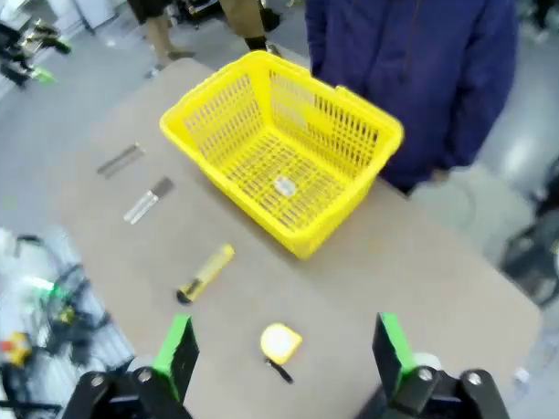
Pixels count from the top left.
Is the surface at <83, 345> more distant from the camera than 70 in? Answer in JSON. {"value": false}
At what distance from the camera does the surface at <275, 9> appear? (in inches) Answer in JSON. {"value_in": 103.4}
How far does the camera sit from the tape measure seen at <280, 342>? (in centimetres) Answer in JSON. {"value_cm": 52.7}
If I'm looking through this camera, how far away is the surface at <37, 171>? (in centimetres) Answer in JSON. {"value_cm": 213.7}
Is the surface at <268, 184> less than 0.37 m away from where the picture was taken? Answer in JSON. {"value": false}
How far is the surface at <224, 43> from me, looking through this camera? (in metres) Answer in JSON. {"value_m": 2.464}
